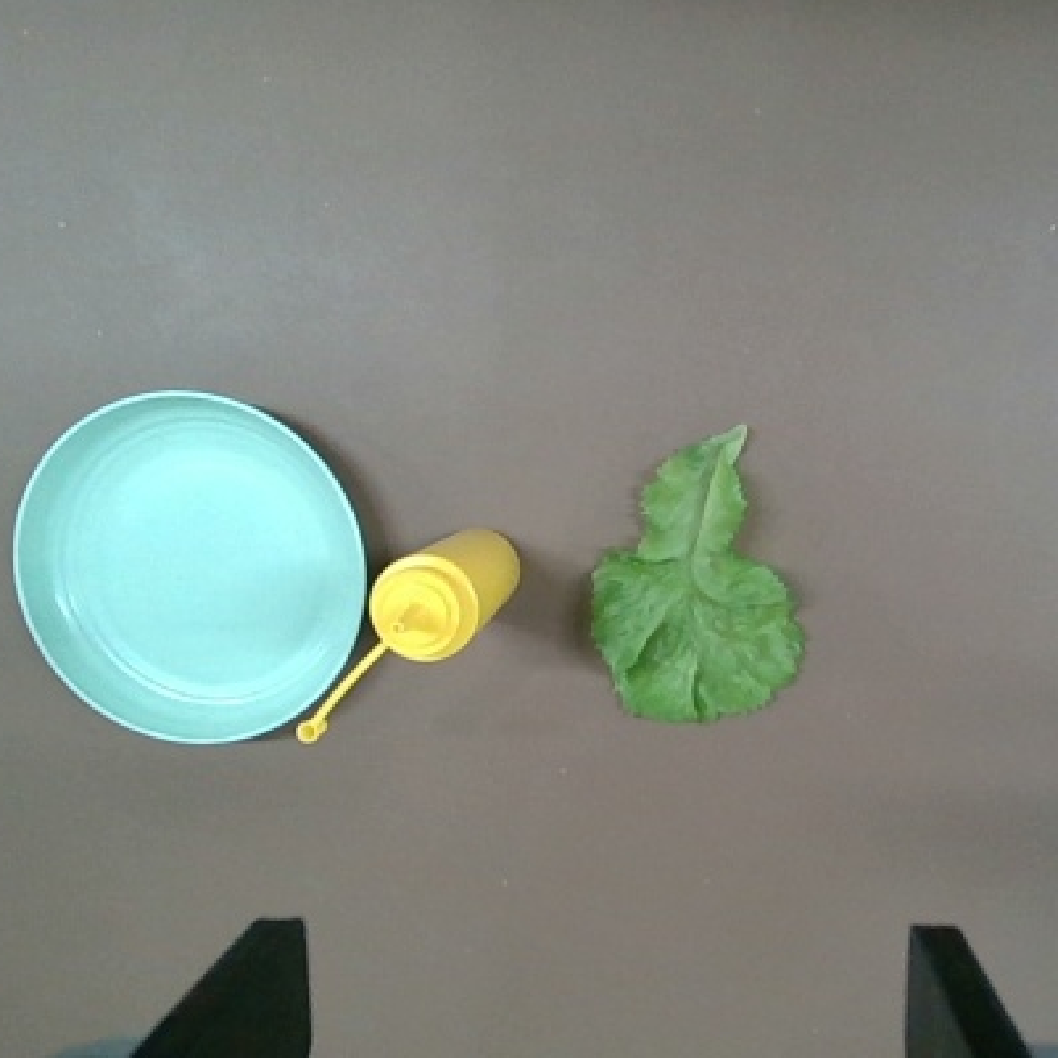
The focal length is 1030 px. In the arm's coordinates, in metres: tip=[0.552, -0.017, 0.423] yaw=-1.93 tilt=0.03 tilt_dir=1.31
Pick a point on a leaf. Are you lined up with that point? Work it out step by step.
Leaf: at (697, 637)
Going straight down, the gripper lands at: (678, 596)
Error right in the image ≈ 0.010 m
Error up in the image ≈ -0.024 m
Image right, in the arm's axes = (cos(yaw), sin(yaw)) = (cos(-1.93), sin(-1.93)) = (-0.352, -0.936)
Image up, in the arm's axes = (-sin(yaw), cos(yaw)) = (0.936, -0.352)
Move = error right * image right + error up * image up = 0.010 * (-0.352, -0.936) + (-0.024) * (0.936, -0.352) = (-0.026, -0.001) m
Target = tip + move = (0.552, -0.017) + (-0.026, -0.001) = (0.526, -0.018) m
Distance to move = sqrt((-0.026)^2 + (-0.001)^2) = 0.026 m
Lined up (within 0.02 m)? 0.026 >= 0.02, so no
